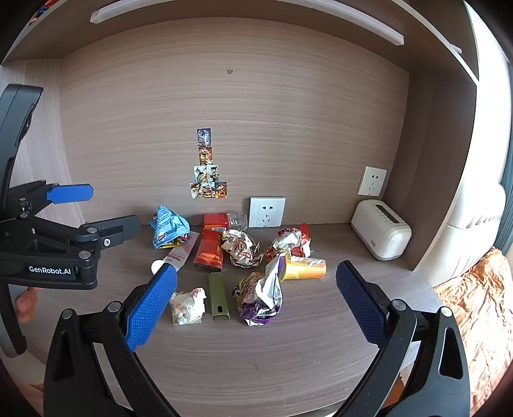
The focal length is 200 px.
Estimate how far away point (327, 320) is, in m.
0.286
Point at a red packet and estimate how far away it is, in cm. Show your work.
Pixel: (209, 257)
Opposite edges: (198, 247), (222, 252)
Size in the image = √((222 − 198)² + (252 − 247)²) = 25 px
Real size ≈ 4.8 cm
Depth = focal length × real size / size in the image = 200 × 4.8 / 25 = 38.4 cm
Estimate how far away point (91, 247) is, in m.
0.081
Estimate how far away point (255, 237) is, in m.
0.472
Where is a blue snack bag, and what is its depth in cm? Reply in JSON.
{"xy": [170, 225], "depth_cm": 38.7}
